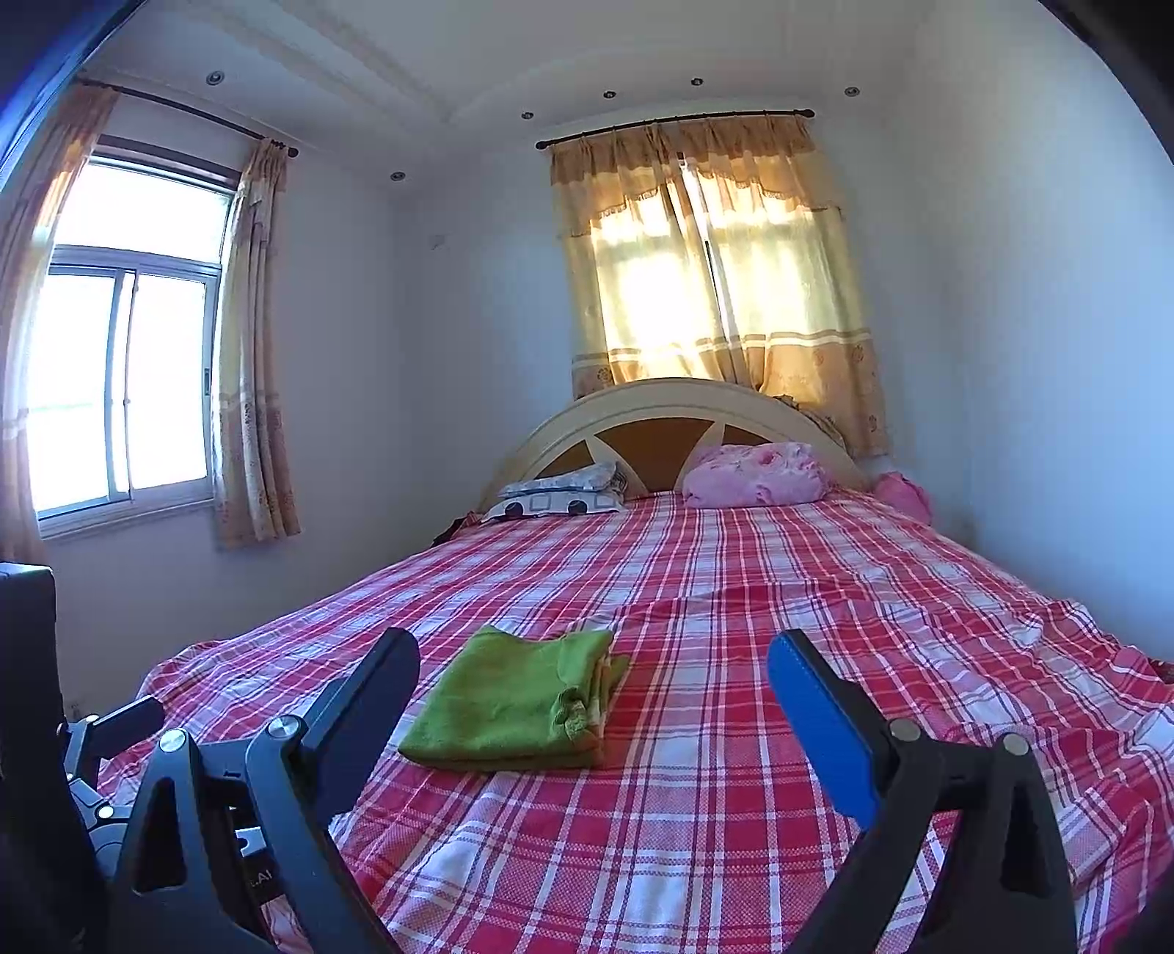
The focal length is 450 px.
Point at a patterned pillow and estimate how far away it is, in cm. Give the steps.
Location: (556, 501)
Edge pixels: (490, 508), (621, 498)
Apparent span = sqrt((621 - 490)^2 + (508 - 498)^2) = 131 px
Real span ≈ 56.7 cm
Distance from the camera = focal length * real span / apparent span = 450 * 56.7 / 131 = 194.8 cm
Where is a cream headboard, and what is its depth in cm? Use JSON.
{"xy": [642, 425], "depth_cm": 208.2}
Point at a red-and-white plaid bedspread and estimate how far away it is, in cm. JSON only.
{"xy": [706, 839], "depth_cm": 26.0}
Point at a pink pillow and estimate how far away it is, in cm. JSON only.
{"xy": [768, 475], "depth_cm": 157.8}
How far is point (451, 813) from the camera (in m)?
0.322
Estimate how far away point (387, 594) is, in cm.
98.5
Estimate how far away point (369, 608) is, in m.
0.896
